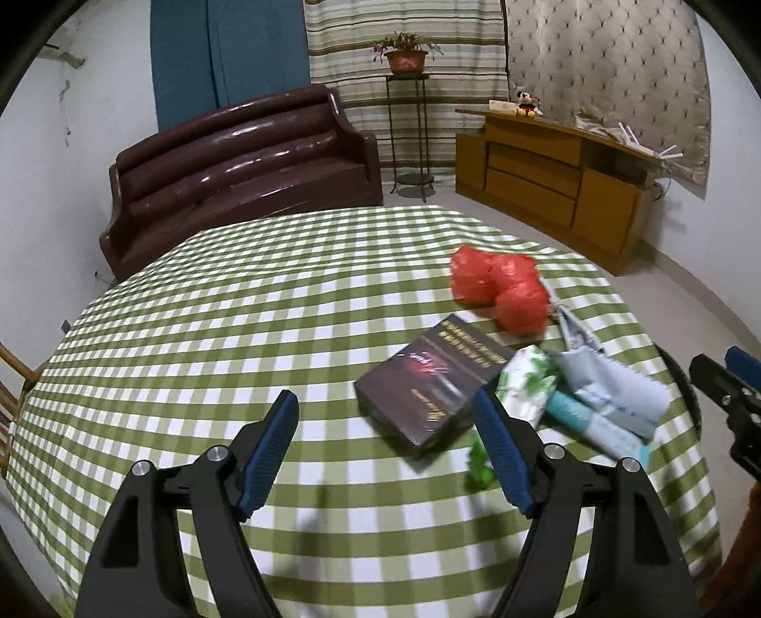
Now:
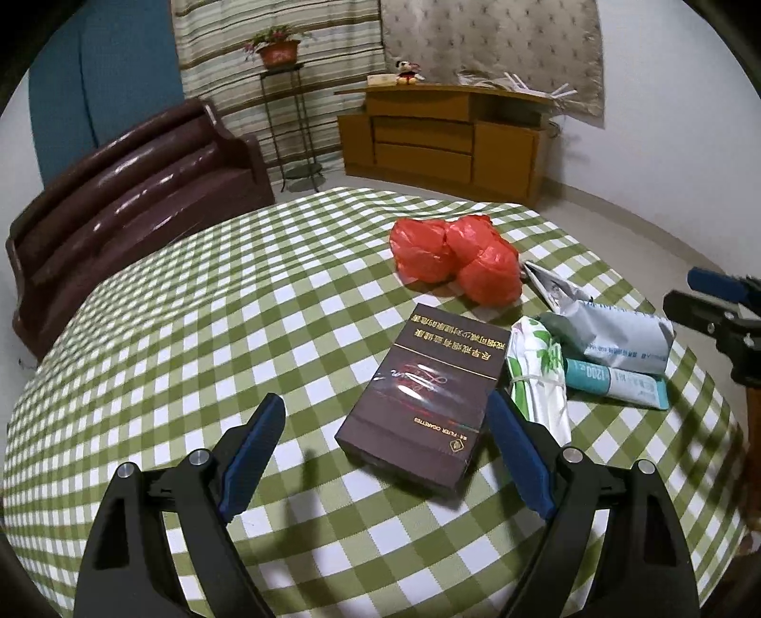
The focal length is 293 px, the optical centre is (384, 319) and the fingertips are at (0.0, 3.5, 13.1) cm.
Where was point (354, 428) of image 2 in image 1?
[369, 383]
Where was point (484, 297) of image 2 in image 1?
[510, 325]
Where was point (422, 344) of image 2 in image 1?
[441, 342]
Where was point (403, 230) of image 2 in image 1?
[462, 254]
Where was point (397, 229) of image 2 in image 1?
[459, 252]
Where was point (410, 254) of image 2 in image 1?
[462, 274]
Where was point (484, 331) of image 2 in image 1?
[496, 348]
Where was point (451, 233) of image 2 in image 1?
[495, 265]
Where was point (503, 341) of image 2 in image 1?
[506, 358]
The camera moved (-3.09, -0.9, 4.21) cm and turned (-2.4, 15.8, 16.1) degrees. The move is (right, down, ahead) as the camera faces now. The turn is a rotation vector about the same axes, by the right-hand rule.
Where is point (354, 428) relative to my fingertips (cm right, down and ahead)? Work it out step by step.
Same point in image 1: (369, 383)
Lens distortion: small
With the camera's turn undone = (369, 383) rotated by (2.4, -15.8, -16.1) degrees = (304, 386)
Disparity in x = 304 - 354 = -50 px
Pixels from centre = 304 - 384 = -80 px
Depth = (focal length · move right - pixels from centre · move ahead) / disparity = (293 · (-3.09) - (-80) · 4.21) / (-50) = (-905.37 - (-336.8)) / (-50) = -568.57 / (-50) = 11.4 cm
Right of the camera ≈ -1.3 cm
Down from the camera ≈ 4.5 cm
From the fingertips = (right, down, depth) - fingertips = (-1.3, 4.5, 11.4) - (0.0, 3.5, 13.1) = (-1.3, 1.0, -1.7) cm
Is that point where the fingertips would close? yes
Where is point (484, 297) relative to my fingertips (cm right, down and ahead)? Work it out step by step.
Same point in image 1: (510, 325)
Lens distortion: small
With the camera's turn undone = (510, 325) rotated by (2.4, -15.8, -16.1) degrees = (419, 291)
Disparity in x = 419 - 484 = -65 px
Pixels from centre = 419 - 384 = 35 px
Depth = (focal length · move right - pixels from centre · move ahead) / disparity = (293 · (-3.09) - 35 · 4.21) / (-65) = (-905.37 - 147.35) / (-65) = -1052.72 / (-65) = 16.2 cm
Right of the camera ≈ 5.7 cm
Down from the camera ≈ -1.2 cm
From the fingertips = (right, down, depth) - fingertips = (5.7, -1.2, 16.2) - (0.0, 3.5, 13.1) = (5.7, -4.7, 3.1) cm
Is that point where the fingertips would close? no
